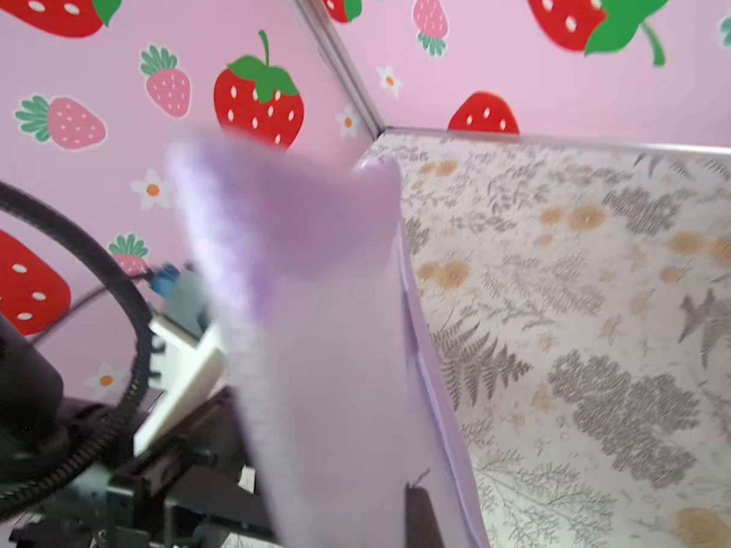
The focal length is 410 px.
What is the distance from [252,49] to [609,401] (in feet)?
2.402

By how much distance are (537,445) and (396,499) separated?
1.113 ft

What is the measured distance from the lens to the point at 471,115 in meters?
0.703

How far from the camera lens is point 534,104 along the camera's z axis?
23.33 inches

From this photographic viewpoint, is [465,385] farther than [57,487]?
Yes

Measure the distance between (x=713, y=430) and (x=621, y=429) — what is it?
64 mm

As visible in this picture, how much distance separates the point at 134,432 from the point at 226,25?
675 mm

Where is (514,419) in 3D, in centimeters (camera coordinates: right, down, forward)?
(14.7, 13.2, 38.2)

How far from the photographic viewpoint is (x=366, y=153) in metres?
0.848

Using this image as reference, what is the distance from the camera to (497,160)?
620 millimetres

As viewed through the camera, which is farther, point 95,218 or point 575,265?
point 95,218

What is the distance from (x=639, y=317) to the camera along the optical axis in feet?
1.230

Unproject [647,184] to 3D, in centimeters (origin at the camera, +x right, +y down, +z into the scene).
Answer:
(33.2, -9.8, 45.5)

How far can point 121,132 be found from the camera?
653 mm

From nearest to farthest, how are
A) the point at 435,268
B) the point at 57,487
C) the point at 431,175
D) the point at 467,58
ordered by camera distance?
the point at 57,487
the point at 435,268
the point at 467,58
the point at 431,175

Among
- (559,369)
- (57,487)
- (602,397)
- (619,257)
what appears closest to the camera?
(57,487)

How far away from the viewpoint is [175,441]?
0.670 feet

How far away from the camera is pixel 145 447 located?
19.9 cm

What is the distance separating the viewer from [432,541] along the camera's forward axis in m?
0.074

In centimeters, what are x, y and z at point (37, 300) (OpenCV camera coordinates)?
(-48.1, 3.8, 64.2)

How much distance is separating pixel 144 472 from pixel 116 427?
0.109ft

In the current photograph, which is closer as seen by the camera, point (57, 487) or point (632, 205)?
point (57, 487)

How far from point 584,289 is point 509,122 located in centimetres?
33.4
